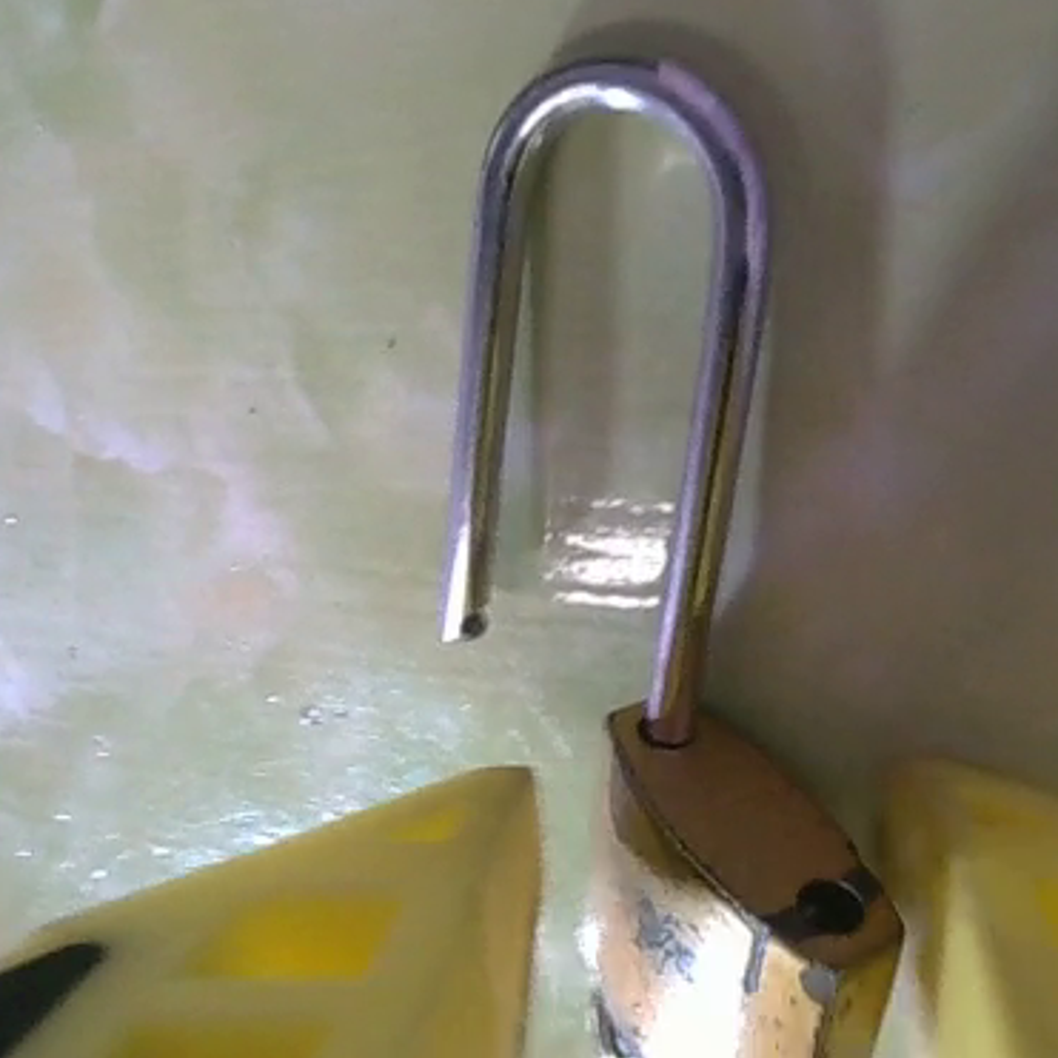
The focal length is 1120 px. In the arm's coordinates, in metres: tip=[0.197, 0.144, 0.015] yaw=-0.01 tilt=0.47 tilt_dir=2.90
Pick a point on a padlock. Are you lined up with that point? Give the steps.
Padlock: pixel (688, 876)
Where the gripper would land: (716, 813)
Error right in the picture ~ 0.002 m
Error up in the picture ~ 0.002 m
Picture right, in the arm's axes = (cos(yaw), sin(yaw)) = (cos(-0.01), sin(-0.01)) = (1.000, -0.010)
Picture up, in the arm's axes = (-sin(yaw), cos(yaw)) = (0.010, 1.000)
Move = error right * picture right + error up * picture up = 0.002 * (1.000, -0.010) + 0.002 * (0.010, 1.000) = (0.002, 0.002) m
New position = tip + move = (0.197, 0.144) + (0.002, 0.002) = (0.199, 0.146) m
Distance to move = sqrt(0.002**2 + 0.002**2) = 0.003 m
Lined up (within 0.02 m)? 0.003 < 0.02, so yes
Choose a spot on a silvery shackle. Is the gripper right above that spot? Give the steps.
Silvery shackle: pixel (745, 263)
Where the gripper would land: (716, 813)
Error right in the picture ~ 0.002 m
Error up in the picture ~ 0.046 m
Picture right, in the arm's axes = (cos(yaw), sin(yaw)) = (cos(-0.01), sin(-0.01)) = (1.000, -0.010)
Picture up, in the arm's axes = (-sin(yaw), cos(yaw)) = (0.010, 1.000)
Move = error right * picture right + error up * picture up = 0.002 * (1.000, -0.010) + 0.046 * (0.010, 1.000) = (0.002, 0.046) m
New position = tip + move = (0.197, 0.144) + (0.002, 0.046) = (0.199, 0.190) m
Distance to move = sqrt(0.002**2 + 0.046**2) = 0.046 m
Lined up (within 0.02 m)? 0.046 >= 0.02, so no
